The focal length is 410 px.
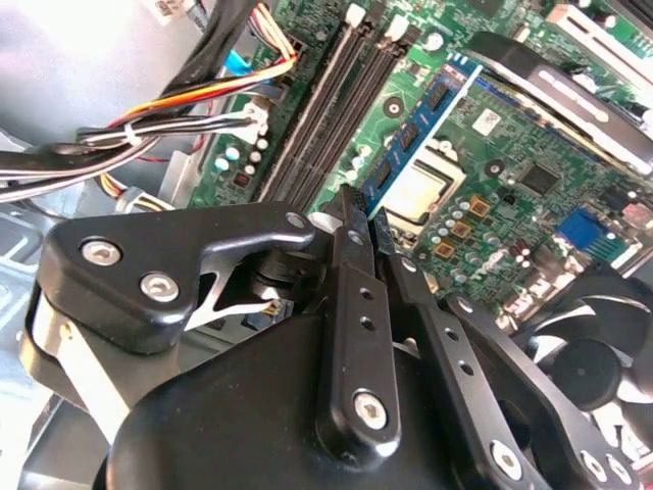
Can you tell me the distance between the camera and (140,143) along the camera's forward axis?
0.611 feet

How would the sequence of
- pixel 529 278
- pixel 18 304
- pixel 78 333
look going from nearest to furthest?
pixel 78 333
pixel 18 304
pixel 529 278

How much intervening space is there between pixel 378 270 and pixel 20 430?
5.59 inches

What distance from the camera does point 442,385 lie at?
0.266 feet

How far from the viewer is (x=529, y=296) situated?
30.0 centimetres

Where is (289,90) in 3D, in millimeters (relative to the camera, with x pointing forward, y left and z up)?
(220, 20, 82)

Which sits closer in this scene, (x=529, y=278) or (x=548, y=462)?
(x=548, y=462)

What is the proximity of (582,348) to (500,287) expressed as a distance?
0.305ft

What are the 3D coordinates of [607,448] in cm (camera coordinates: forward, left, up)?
(8.8, -6.2, -4.5)

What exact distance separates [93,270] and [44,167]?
0.126 meters

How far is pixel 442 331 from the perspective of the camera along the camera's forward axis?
0.311 ft

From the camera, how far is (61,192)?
0.207 metres

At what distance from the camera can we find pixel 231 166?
0.247 meters

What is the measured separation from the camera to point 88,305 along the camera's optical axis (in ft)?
0.229

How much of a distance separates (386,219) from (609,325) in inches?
5.83

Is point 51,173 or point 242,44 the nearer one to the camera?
point 51,173

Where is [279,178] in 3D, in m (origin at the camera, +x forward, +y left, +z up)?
(0.246, 0.028, 0.039)

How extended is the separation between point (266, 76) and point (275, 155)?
6.5 centimetres

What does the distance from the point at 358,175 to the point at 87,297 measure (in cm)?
19.9

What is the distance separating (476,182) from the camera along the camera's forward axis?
0.255 m

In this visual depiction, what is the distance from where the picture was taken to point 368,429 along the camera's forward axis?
62 mm

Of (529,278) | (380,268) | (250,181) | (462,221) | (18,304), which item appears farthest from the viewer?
(529,278)

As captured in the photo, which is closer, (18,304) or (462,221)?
(18,304)
